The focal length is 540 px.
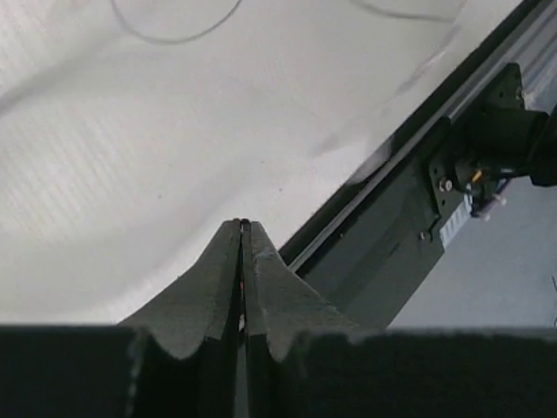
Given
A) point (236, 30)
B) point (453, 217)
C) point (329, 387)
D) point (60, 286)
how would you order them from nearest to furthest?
point (329, 387), point (60, 286), point (236, 30), point (453, 217)

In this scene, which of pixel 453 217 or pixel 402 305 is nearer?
pixel 402 305

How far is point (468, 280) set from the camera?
65.2 centimetres

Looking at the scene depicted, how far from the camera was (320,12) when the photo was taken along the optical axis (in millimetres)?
387

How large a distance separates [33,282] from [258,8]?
0.712ft

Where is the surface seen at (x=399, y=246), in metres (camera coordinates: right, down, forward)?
(0.115, 0.035, 0.524)

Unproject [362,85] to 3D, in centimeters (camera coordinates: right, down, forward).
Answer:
(6.9, -10.2, 43.9)

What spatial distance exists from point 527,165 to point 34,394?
21.43 inches

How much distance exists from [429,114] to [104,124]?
1.111 ft

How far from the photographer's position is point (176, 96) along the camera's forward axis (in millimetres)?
316

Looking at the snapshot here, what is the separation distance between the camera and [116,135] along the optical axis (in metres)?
0.294

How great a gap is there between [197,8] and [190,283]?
254 mm

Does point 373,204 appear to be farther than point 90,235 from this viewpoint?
Yes

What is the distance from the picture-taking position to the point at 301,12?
0.372 metres

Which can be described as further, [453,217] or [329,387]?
[453,217]

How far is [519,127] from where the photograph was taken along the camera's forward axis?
52.3cm

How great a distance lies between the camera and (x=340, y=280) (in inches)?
18.52

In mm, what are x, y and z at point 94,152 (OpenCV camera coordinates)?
(-101, -31, 287)

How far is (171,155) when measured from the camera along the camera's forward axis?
32.3 centimetres

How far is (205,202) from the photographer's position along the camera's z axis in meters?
0.350

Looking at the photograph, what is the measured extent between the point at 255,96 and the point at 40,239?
16.7cm

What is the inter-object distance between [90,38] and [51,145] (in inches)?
2.35

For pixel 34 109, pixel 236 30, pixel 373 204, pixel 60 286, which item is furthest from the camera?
pixel 373 204
